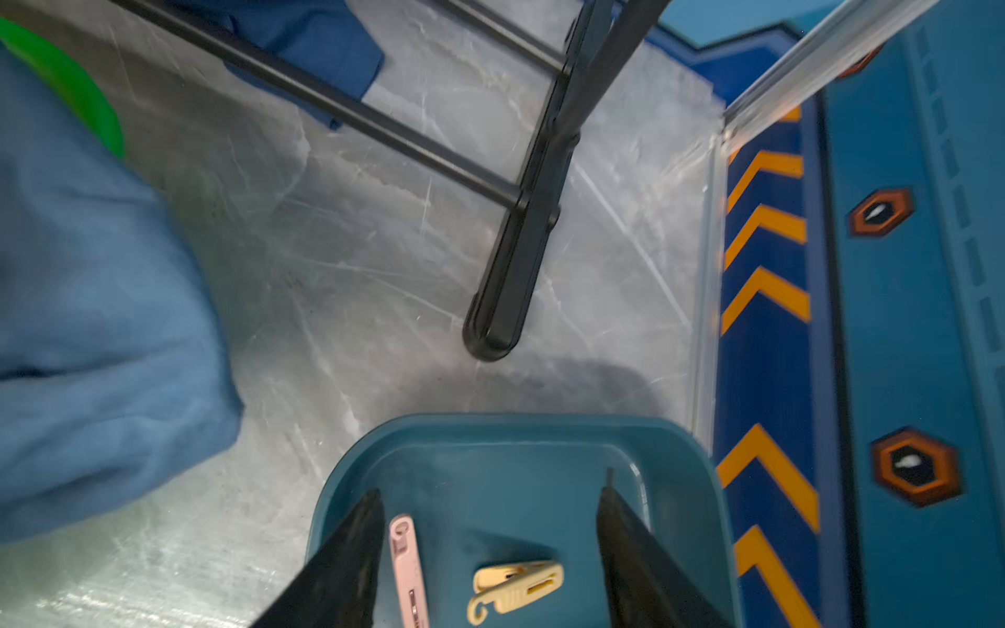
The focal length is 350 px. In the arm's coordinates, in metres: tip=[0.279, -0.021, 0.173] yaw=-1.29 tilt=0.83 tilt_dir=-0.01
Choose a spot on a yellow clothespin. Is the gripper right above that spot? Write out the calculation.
Yellow clothespin: pixel (514, 585)
Where the gripper would land: (422, 461)
Gap right in the picture ≈ 0.056 m
Gap up in the picture ≈ -0.064 m
Picture right, in the arm's axes = (cos(yaw), sin(yaw)) = (cos(-1.29), sin(-1.29)) = (0.277, -0.961)
Picture up, in the arm's axes = (-sin(yaw), cos(yaw)) = (0.961, 0.277)
Move = gap right × picture right + gap up × picture up = 0.056 × (0.277, -0.961) + (-0.064) × (0.961, 0.277) = (-0.046, -0.072) m
New position = tip + move = (0.279, -0.021) + (-0.046, -0.072) = (0.233, -0.093) m
Length of the move = √((-0.046)² + (-0.072)²) = 0.085 m
Lined up (within 0.02 m)? 0.085 ≥ 0.02, so no
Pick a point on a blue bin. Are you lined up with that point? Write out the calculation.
Blue bin: pixel (497, 480)
Where the gripper would land: (422, 461)
Gap right in the picture ≈ 0.054 m
Gap up in the picture ≈ -0.012 m
Picture right, in the arm's axes = (cos(yaw), sin(yaw)) = (cos(-1.29), sin(-1.29)) = (0.277, -0.961)
Picture up, in the arm's axes = (-sin(yaw), cos(yaw)) = (0.961, 0.277)
Move = gap right × picture right + gap up × picture up = 0.054 × (0.277, -0.961) + (-0.012) × (0.961, 0.277) = (0.003, -0.055) m
New position = tip + move = (0.279, -0.021) + (0.003, -0.055) = (0.282, -0.076) m
Length of the move = √(0.003² + (-0.055)²) = 0.055 m
Lined up (within 0.02 m)? 0.055 ≥ 0.02, so no
